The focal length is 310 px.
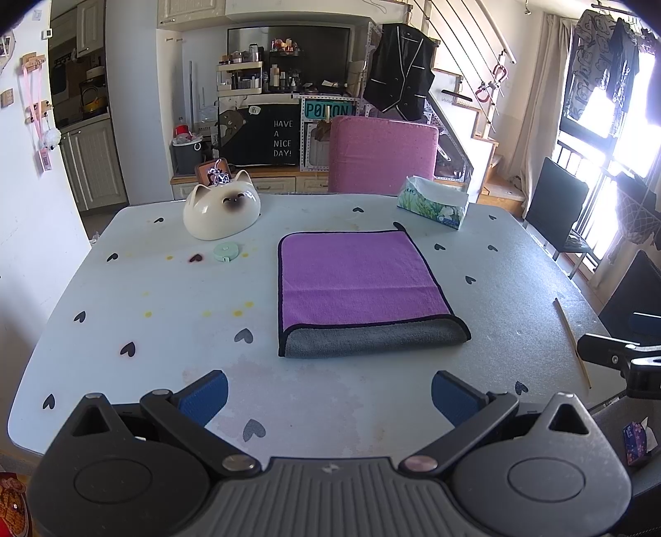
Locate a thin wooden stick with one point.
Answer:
(574,343)

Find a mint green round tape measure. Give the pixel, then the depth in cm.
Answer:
(226,252), 56.9 cm

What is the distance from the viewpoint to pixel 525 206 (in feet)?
8.005

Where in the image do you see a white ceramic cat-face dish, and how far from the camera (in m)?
(222,211), 0.581 m

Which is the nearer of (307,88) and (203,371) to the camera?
(203,371)

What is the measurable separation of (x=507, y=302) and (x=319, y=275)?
37.4 centimetres

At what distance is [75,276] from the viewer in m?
0.506

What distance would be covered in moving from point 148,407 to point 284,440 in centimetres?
28.5

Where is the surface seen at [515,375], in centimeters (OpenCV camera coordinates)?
(29.8, 11.9, 41.7)

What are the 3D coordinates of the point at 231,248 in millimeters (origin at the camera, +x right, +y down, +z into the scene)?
(-193, -104, 582)

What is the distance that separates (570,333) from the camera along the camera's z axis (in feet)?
1.586

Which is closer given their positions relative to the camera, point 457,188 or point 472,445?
point 472,445

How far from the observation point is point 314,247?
61.1 centimetres

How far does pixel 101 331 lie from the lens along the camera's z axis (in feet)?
1.372

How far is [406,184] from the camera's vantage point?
73.1 centimetres

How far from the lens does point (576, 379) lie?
0.408 meters

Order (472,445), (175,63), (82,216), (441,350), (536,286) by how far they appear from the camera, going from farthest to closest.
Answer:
1. (82,216)
2. (175,63)
3. (536,286)
4. (441,350)
5. (472,445)

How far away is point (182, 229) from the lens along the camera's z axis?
644 mm

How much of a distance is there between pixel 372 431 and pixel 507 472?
325mm

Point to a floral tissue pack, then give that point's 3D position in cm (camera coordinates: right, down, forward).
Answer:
[434, 203], at (25.9, -23.9, 70.1)

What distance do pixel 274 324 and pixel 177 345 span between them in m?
0.153
